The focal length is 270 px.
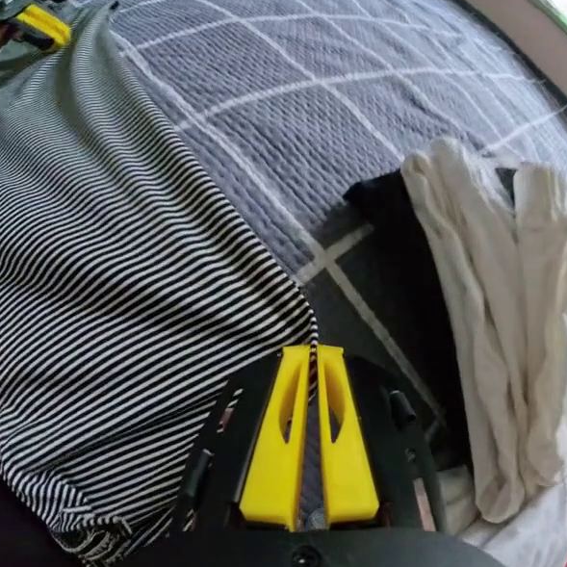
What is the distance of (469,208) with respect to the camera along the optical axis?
0.150m

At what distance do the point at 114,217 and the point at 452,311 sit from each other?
23.4 centimetres

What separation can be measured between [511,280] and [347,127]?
211 mm

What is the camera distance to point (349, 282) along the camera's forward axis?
0.203 metres

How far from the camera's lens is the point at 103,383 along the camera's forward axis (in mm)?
141

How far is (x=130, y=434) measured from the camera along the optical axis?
0.136 m

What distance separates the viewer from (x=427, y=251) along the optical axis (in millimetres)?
168

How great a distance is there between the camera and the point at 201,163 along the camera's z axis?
20.5 centimetres

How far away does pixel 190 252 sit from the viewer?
17.5 centimetres

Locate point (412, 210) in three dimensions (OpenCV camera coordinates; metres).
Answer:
(0.087, -0.055, 0.175)

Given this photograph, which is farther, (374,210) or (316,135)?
(316,135)

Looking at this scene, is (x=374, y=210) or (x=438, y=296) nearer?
(x=438, y=296)

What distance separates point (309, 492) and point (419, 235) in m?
0.196

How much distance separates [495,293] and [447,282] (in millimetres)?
32

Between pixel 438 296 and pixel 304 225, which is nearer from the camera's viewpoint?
pixel 438 296

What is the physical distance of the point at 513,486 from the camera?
98mm

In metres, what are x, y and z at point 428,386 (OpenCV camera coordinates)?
(0.121, 0.082, 0.192)
